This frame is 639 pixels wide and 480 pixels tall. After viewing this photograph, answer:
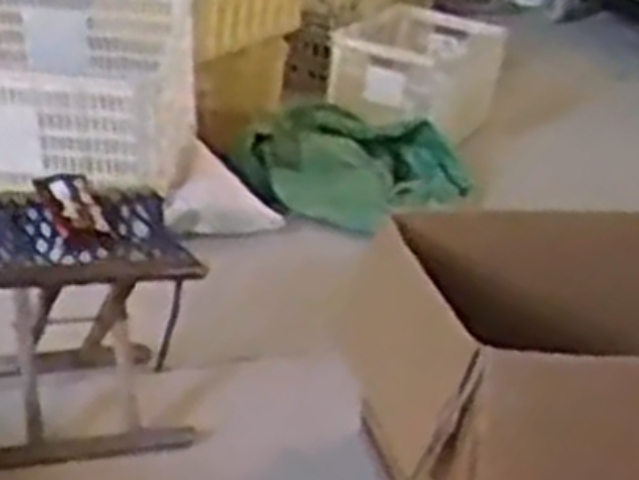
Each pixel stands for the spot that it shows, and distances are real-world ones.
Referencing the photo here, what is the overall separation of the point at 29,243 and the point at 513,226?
0.698 metres

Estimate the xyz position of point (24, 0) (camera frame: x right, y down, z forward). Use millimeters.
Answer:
(-670, -542, 2808)

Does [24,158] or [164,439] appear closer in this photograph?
[164,439]

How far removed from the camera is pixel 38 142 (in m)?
2.439

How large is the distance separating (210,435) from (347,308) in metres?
0.283

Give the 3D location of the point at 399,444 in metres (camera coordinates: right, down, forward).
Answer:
(0.103, 0.263, 1.604)

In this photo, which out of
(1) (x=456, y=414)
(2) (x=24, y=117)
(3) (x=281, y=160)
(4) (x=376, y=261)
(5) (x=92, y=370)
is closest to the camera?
(1) (x=456, y=414)

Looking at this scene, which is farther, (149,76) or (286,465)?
(149,76)

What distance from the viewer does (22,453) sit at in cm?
174.0

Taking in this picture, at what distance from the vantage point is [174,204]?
2.525 metres

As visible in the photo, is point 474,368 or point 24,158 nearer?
point 474,368

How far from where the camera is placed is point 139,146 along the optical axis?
2.486 meters

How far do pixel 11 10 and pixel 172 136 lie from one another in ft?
1.867

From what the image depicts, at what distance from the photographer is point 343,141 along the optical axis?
9.653 feet

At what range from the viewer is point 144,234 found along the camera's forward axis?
1.871m

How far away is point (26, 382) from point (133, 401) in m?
0.164

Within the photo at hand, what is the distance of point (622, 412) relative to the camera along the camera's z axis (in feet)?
4.818

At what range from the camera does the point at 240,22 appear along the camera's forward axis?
2.929 m

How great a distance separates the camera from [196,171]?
2.650 m

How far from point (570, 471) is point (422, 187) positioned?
148.1 cm

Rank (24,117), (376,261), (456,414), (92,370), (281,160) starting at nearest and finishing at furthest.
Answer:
1. (456,414)
2. (376,261)
3. (92,370)
4. (24,117)
5. (281,160)

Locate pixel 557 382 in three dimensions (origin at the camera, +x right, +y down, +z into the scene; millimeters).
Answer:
(271, 163, 1430)

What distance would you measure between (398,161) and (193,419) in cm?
130.2
